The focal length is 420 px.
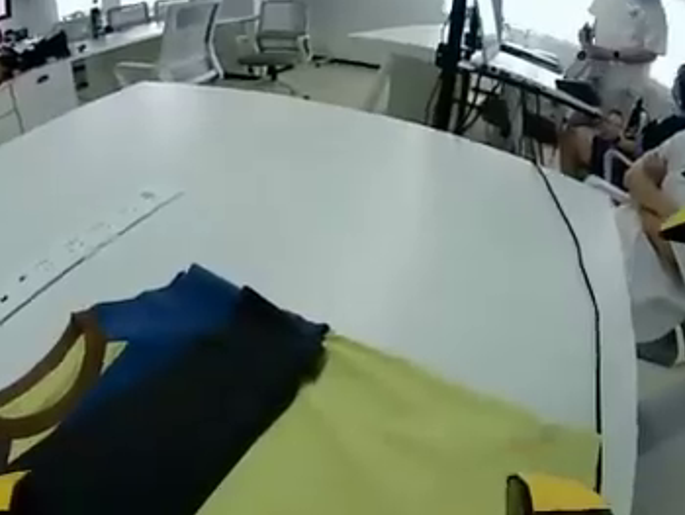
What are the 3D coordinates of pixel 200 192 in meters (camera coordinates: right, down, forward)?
(-0.178, -0.085, 0.503)

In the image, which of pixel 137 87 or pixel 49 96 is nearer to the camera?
pixel 137 87

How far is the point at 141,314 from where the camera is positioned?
322mm

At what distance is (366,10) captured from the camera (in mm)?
4209

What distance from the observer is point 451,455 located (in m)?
0.25

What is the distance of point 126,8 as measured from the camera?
326.3 centimetres

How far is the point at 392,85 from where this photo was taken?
94.80 inches

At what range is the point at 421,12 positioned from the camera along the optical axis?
13.168ft

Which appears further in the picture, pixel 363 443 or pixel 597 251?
pixel 597 251

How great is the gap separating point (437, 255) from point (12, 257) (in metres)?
0.49

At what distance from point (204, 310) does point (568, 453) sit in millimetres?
317

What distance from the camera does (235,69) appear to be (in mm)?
3482

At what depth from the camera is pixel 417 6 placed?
13.079ft

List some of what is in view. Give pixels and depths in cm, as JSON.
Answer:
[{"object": "garment", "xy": [153, 420], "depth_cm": 24.5}]

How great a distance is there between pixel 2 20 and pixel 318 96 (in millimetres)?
3830

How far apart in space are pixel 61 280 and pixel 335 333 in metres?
0.29

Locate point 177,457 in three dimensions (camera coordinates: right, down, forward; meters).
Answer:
(-0.103, 0.127, 0.227)

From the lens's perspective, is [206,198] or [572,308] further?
[206,198]
